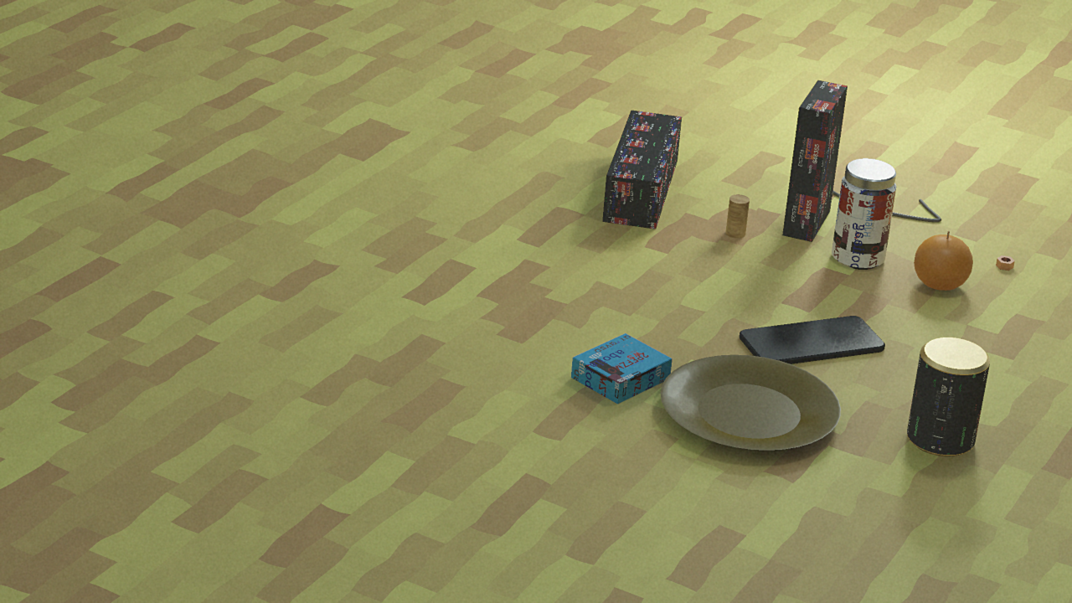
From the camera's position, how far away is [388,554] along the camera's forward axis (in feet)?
7.16

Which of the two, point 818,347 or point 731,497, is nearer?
point 731,497

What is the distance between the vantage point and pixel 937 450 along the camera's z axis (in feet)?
7.85

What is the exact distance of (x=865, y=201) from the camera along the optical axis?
8.898 feet

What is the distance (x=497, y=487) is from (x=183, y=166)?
2.696 ft

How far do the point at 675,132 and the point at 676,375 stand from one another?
0.54 metres

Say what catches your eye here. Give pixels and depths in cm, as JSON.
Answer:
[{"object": "jar", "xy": [864, 213], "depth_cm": 272.0}, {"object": "nut", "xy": [1005, 263], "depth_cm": 278.1}]

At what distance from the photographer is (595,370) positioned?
8.070 feet

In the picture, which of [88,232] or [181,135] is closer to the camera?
[88,232]

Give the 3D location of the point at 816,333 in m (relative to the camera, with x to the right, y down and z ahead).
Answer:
(0.327, 0.038, 2.600)

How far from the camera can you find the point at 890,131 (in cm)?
313.2

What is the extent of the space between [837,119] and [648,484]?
0.68m

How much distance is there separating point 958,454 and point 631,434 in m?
0.35

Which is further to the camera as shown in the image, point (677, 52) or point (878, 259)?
point (677, 52)

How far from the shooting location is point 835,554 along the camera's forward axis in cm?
222.9

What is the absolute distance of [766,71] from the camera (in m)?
3.29

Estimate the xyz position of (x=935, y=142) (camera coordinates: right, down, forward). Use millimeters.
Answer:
(556, -221, 3109)

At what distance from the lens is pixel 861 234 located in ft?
8.97
